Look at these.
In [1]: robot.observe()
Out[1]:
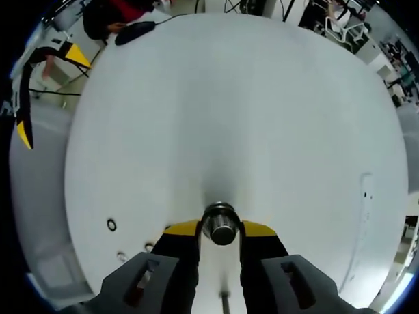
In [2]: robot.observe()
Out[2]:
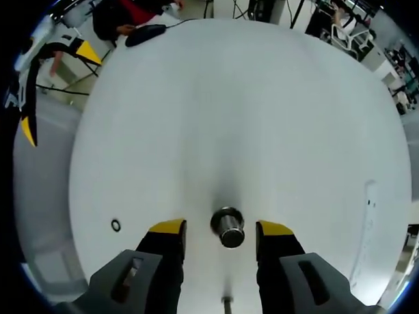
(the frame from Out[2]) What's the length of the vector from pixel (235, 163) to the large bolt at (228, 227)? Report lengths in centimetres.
8.6 cm.
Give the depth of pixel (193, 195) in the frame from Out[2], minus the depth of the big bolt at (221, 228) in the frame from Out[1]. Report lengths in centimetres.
7.1 cm.
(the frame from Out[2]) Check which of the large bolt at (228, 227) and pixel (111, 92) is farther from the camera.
Pixel (111, 92).
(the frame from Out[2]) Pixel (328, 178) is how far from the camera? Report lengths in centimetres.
15.7 cm.
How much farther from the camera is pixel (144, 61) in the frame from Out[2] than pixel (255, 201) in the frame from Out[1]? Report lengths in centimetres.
6.8 cm.
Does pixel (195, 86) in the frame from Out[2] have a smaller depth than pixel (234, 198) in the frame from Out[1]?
Nope.
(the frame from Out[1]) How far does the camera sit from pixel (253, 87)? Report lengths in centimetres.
18.7 cm.
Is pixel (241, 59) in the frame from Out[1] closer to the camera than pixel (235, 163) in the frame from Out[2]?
Nope.
